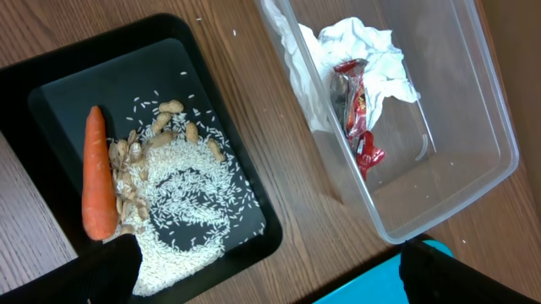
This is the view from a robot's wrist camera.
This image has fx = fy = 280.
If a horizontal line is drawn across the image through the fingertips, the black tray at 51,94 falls above it.
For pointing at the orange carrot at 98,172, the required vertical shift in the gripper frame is down.
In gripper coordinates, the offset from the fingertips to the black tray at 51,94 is 223 mm to the left, 5 mm up and 201 mm forward.
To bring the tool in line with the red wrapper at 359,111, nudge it right.
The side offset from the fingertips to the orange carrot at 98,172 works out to 171 mm to the left.
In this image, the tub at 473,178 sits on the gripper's right.
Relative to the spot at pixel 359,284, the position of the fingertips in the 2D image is higher.
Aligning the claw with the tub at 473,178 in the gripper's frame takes 225 mm to the right and 87 mm down.
